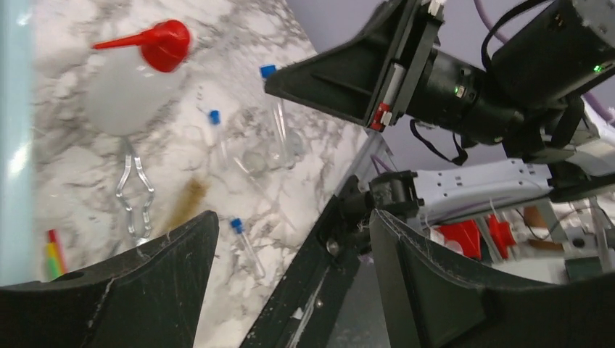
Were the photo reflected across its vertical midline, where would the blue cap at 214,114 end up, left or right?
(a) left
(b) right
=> (b)
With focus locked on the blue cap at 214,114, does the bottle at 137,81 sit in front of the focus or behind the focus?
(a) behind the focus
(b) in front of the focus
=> (b)
